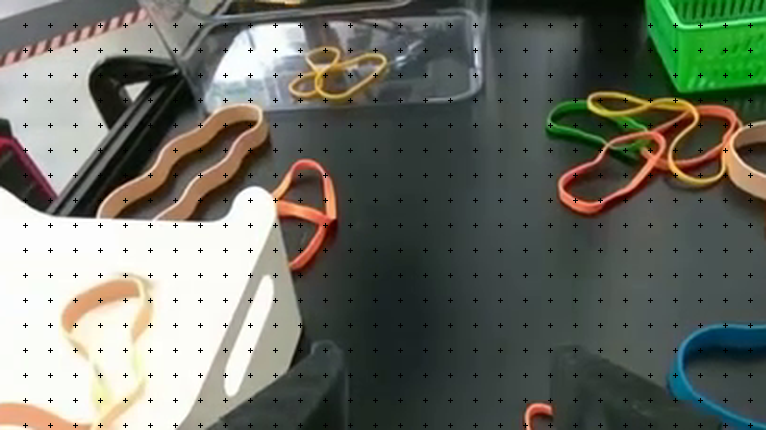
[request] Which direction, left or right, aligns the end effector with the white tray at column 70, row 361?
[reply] left
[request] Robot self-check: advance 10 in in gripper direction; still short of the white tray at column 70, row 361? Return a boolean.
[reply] false
